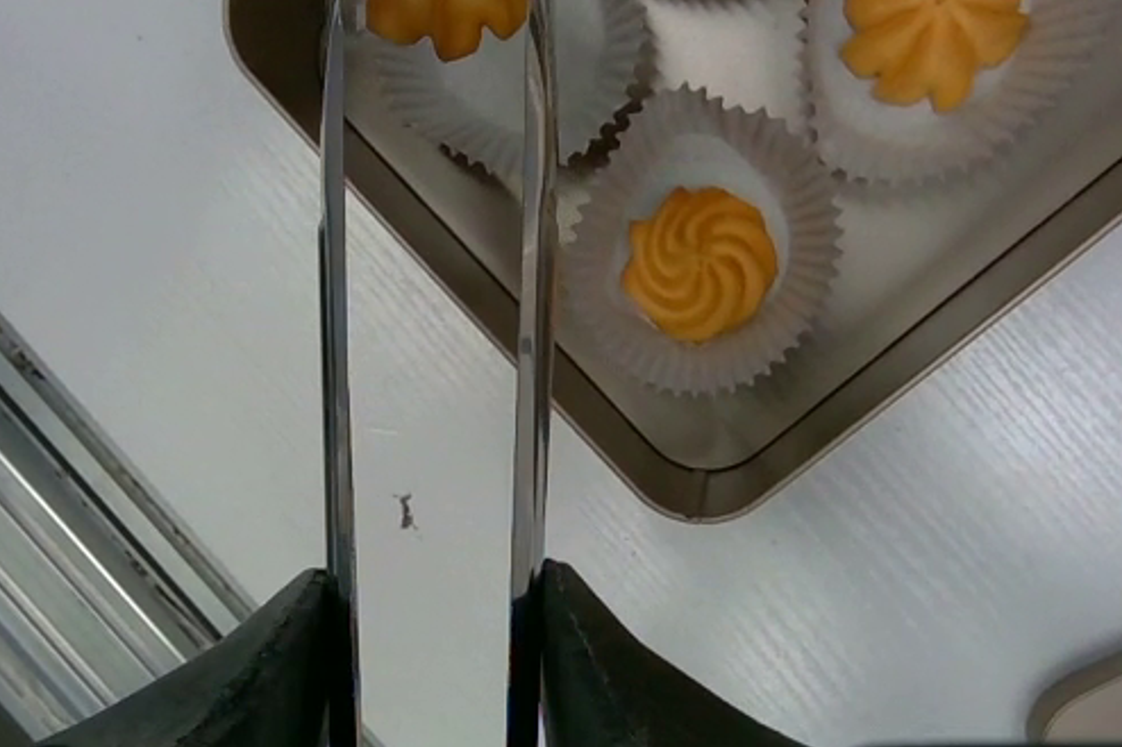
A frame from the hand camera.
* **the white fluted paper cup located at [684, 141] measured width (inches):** 2.7
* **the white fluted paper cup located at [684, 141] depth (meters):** 0.239
